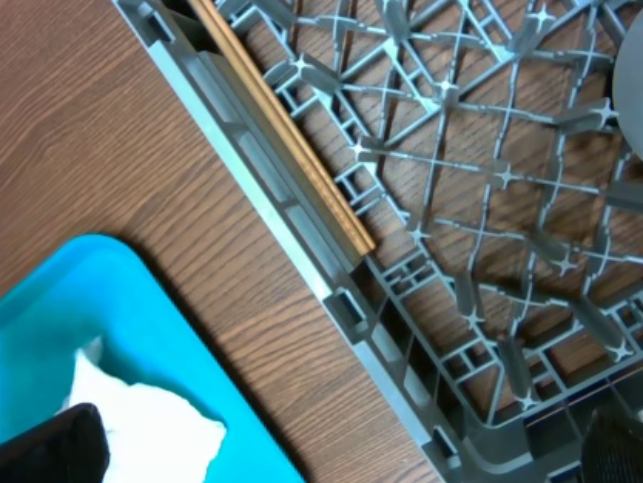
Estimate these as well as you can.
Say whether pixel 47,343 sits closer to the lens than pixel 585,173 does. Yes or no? No.
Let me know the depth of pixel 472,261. 34.1 cm.
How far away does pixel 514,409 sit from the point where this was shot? 34.7 cm.
